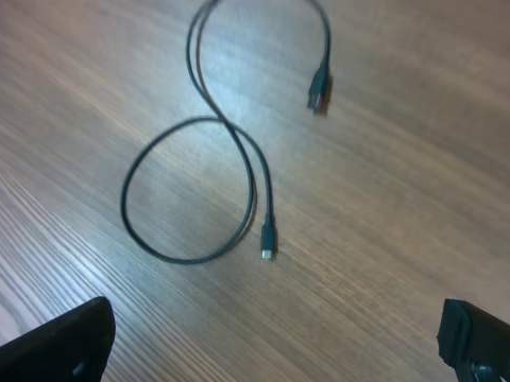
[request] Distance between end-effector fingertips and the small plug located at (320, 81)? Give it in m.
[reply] Roughly 0.27m.
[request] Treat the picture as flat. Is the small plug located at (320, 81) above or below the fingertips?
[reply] Above.
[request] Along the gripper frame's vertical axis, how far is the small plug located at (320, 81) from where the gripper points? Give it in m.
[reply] Up by 0.03m.
